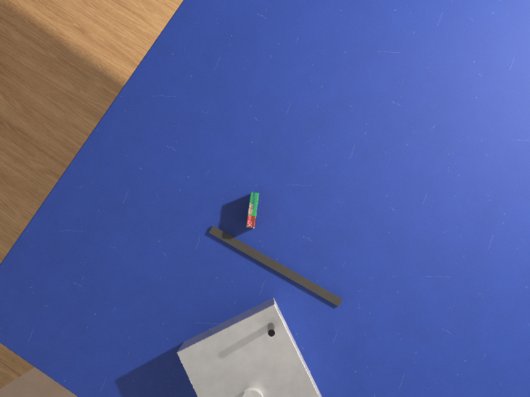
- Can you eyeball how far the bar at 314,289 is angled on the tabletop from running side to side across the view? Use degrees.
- 30°.
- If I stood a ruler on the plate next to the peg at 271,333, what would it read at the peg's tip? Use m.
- 0.042 metres.
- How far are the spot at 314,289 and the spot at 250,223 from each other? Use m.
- 0.144 metres.
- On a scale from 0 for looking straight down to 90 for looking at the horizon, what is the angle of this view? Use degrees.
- 3°.
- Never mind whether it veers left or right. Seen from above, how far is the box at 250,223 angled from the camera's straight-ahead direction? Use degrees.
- 8°.
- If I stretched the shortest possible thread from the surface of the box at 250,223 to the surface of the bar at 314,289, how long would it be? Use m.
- 0.024 metres.
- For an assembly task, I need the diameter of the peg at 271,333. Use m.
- 0.009 metres.
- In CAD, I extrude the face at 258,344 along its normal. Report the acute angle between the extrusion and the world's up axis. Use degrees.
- 0°.
